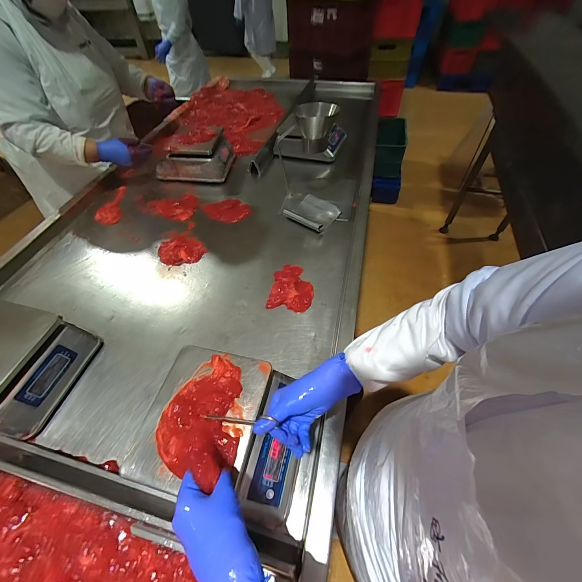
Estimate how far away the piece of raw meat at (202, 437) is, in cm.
43.5
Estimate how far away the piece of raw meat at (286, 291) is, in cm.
76.4
